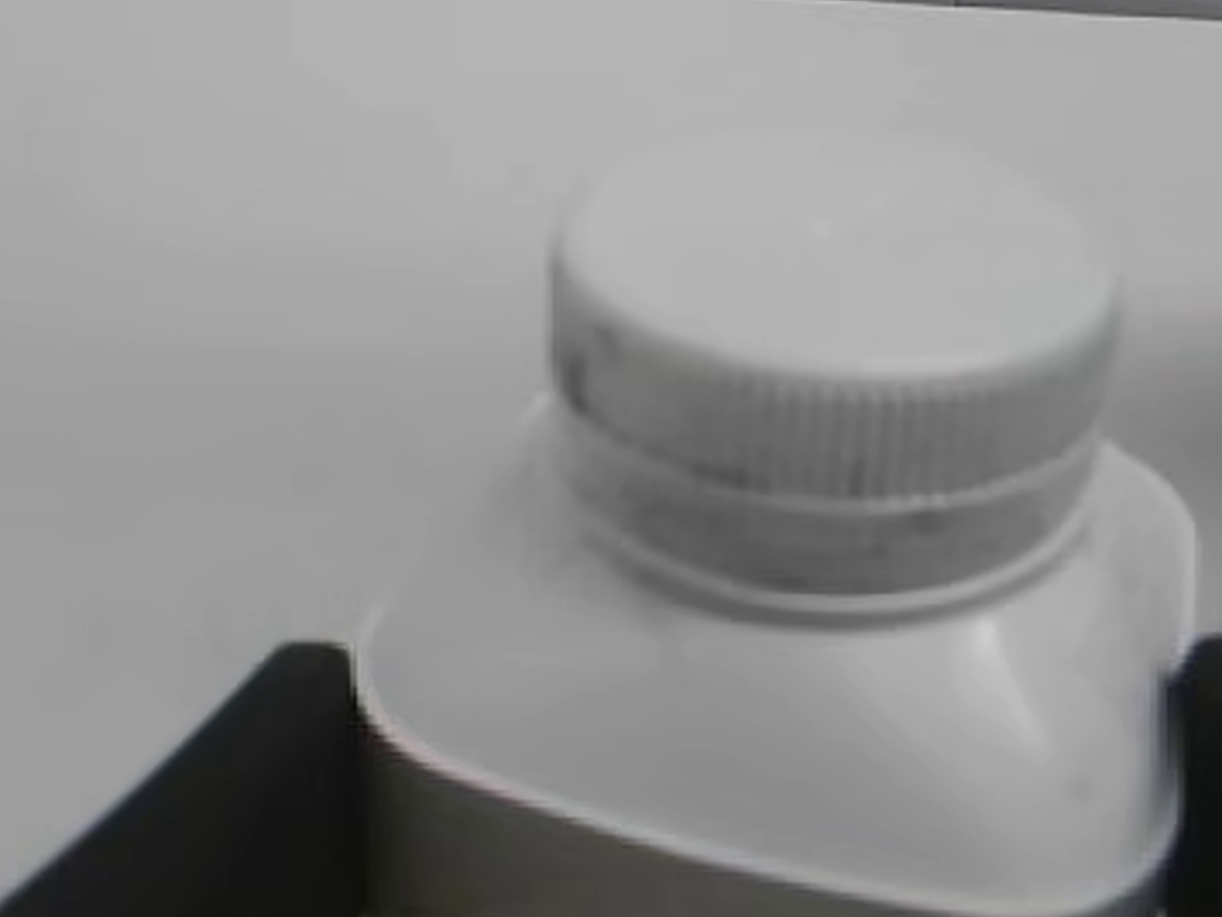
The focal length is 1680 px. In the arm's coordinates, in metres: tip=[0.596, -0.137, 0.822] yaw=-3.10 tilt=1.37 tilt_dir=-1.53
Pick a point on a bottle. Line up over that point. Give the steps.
Bottle: pixel (767, 884)
Spot straight below the gripper: below the image
Error right in the image ≈ 0.000 m
Error up in the image ≈ -0.022 m, ignoring height (the point only appears above the landing spot because of the viewpoint)
Image right, in the arm's axes = (cos(yaw), sin(yaw)) = (cos(-3.10), sin(-3.10)) = (-0.999, -0.042)
Image up, in the arm's axes = (-sin(yaw), cos(yaw)) = (0.042, -0.999)
Move = error right × image right + error up × image up = 0.000 × (-0.999, -0.042) + (-0.022) × (0.042, -0.999) = (-0.001, 0.022) m
New position = tip + move = (0.596, -0.137) + (-0.001, 0.022) = (0.595, -0.115) m
Length of the move = √((-0.001)² + 0.022²) = 0.022 m
Lined up to begin with (within 0.02 m)? 0.022 ≥ 0.02, so no
